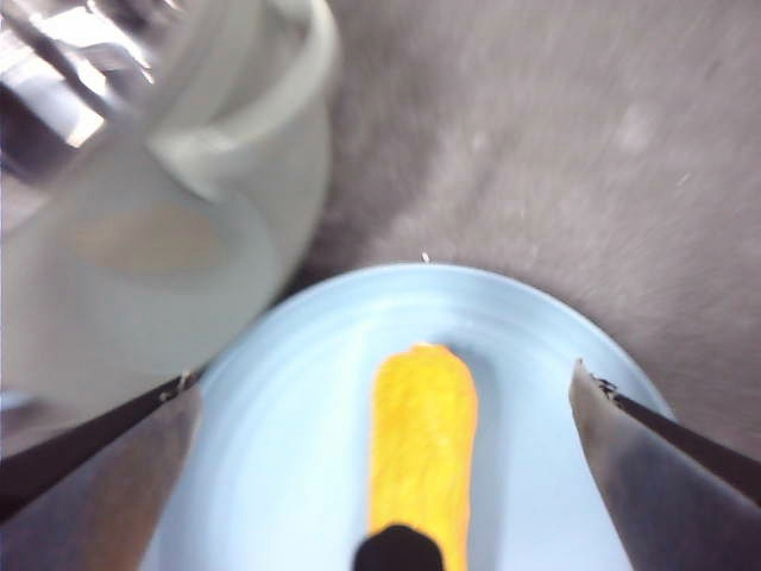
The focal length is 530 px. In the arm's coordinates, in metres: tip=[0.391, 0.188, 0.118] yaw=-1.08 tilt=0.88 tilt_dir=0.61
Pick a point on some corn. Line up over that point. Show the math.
Corn: at (422, 441)
Where the gripper would land: (413, 446)
Gap right in the image ≈ 0.003 m
Gap up in the image ≈ 0.002 m
Image right, in the arm's axes = (cos(yaw), sin(yaw)) = (cos(-1.08), sin(-1.08)) = (0.471, -0.882)
Image up, in the arm's axes = (-sin(yaw), cos(yaw)) = (0.882, 0.471)
Move = gap right × image right + gap up × image up = 0.003 × (0.471, -0.882) + 0.002 × (0.882, 0.471) = (0.003, -0.002) m
Target = tip + move = (0.391, 0.188) + (0.003, -0.002) = (0.394, 0.186) m
Length of the move = √(0.003² + (-0.002)²) = 0.004 m
Lined up already (within 0.02 m)? 0.004 < 0.02, so yes
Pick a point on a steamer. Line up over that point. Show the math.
Steamer: at (180, 238)
Where the gripper would land: (413, 446)
Gap right in the image ≈ -0.071 m
Gap up in the image ≈ 0.055 m
Image right, in the arm's axes = (cos(yaw), sin(yaw)) = (cos(-1.08), sin(-1.08)) = (0.471, -0.882)
Image up, in the arm's axes = (-sin(yaw), cos(yaw)) = (0.882, 0.471)
Move = gap right × image right + gap up × image up = -0.071 × (0.471, -0.882) + 0.055 × (0.882, 0.471) = (0.015, 0.089) m
Target = tip + move = (0.391, 0.188) + (0.015, 0.089) = (0.406, 0.277) m
Length of the move = √(0.015² + 0.089²) = 0.090 m
Lined up already (within 0.02 m)? 0.090 ≥ 0.02, so no
